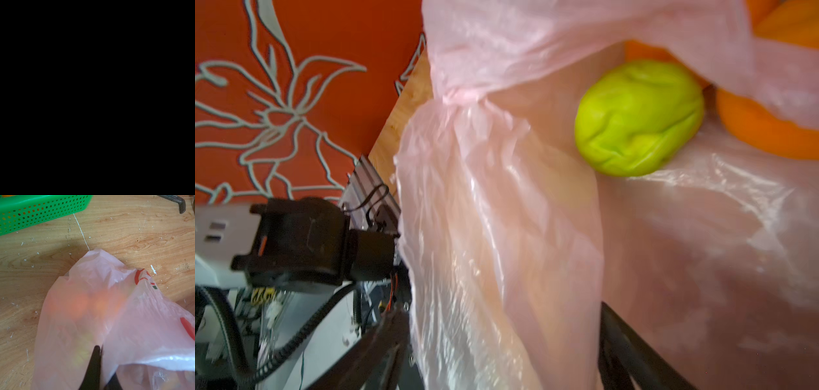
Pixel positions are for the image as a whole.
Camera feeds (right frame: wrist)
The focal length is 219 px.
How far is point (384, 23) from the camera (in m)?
0.456
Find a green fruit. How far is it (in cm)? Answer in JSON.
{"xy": [636, 122], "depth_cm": 11.8}
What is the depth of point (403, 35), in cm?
48.5
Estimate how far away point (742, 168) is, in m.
0.132
